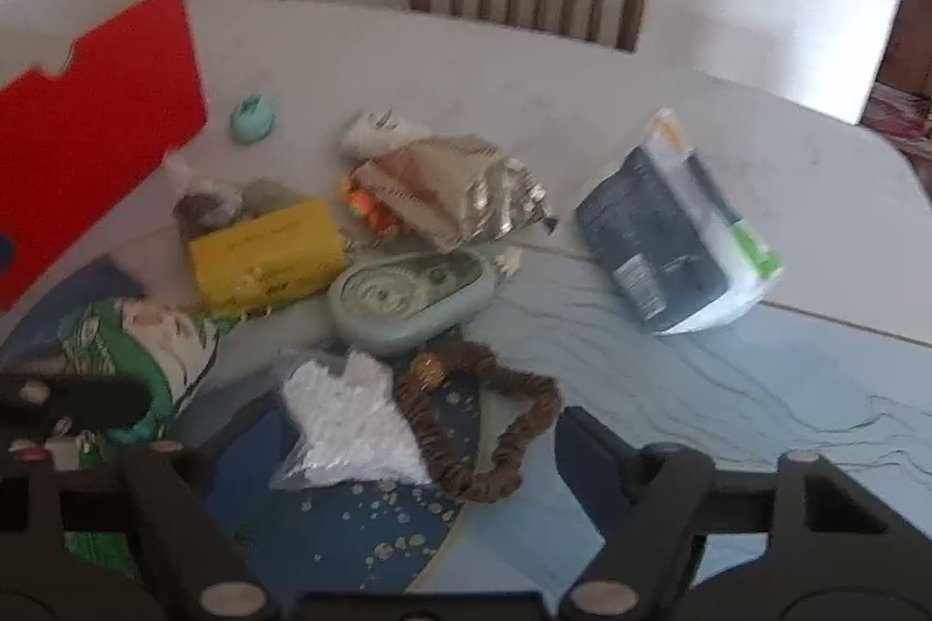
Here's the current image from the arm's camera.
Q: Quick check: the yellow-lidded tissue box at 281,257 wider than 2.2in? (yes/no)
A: no
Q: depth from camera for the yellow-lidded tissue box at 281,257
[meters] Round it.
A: That's 0.28m.
